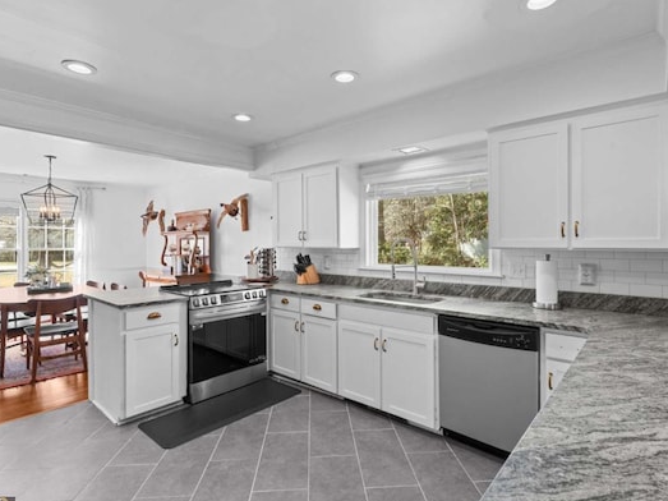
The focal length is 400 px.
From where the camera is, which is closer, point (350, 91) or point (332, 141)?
point (350, 91)

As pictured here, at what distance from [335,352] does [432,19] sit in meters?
2.44

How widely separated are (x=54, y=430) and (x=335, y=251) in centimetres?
269

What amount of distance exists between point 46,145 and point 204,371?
9.94ft

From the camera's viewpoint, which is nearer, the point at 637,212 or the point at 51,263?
the point at 637,212

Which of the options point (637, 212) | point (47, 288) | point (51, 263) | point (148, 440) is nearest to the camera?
point (637, 212)

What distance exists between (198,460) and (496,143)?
2.78 m

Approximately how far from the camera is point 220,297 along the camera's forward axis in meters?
3.45

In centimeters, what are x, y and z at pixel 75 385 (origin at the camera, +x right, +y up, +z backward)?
(-247, -129, -384)

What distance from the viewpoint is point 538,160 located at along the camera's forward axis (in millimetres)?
2452

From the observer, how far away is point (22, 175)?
624 cm

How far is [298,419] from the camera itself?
2973mm

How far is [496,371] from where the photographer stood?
2.33 m

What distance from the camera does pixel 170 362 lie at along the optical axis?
3187mm

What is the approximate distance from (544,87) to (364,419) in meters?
2.57

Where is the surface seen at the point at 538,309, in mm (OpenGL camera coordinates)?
(1304, -379, -2497)

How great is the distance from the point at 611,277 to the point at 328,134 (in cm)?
250

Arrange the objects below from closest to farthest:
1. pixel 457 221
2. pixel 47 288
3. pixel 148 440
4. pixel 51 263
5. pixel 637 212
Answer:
pixel 637 212 < pixel 148 440 < pixel 457 221 < pixel 47 288 < pixel 51 263

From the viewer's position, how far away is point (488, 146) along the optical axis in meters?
2.69

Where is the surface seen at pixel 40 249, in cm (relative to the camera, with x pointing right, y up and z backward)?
(-479, 1, -657)

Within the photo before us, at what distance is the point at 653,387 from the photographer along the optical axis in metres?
1.13

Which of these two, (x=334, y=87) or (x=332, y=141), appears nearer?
(x=334, y=87)

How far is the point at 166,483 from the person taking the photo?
2225mm
